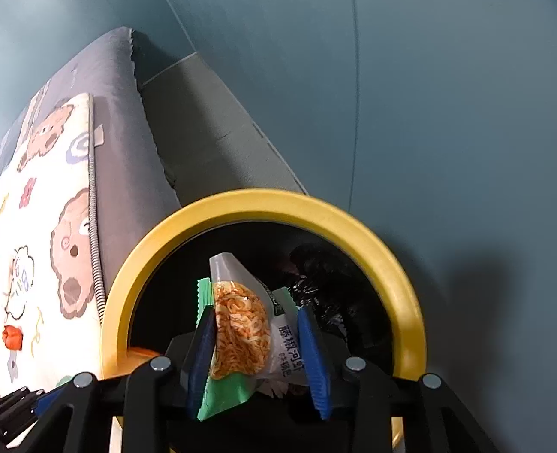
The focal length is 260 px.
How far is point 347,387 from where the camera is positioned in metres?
0.066

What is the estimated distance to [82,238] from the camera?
0.944 ft

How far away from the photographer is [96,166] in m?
0.373

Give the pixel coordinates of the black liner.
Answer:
(320, 285)

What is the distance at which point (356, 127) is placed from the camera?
30.6 centimetres

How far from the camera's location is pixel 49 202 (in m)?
0.336

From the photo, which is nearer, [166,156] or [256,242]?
[256,242]

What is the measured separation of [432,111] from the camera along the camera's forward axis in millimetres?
167

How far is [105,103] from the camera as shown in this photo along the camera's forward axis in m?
0.517

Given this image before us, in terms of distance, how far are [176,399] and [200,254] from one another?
0.653ft

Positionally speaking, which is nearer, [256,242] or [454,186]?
[454,186]

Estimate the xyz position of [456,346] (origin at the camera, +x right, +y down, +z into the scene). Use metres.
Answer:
(0.256, 0.160, 0.281)

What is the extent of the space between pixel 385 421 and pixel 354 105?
0.303 m

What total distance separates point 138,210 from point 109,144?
0.183m

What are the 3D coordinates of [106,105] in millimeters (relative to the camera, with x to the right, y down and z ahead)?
(-424, -319, 513)

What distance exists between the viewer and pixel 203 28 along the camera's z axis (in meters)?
0.748

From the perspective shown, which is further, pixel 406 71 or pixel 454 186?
pixel 454 186

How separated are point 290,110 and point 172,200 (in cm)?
31.8
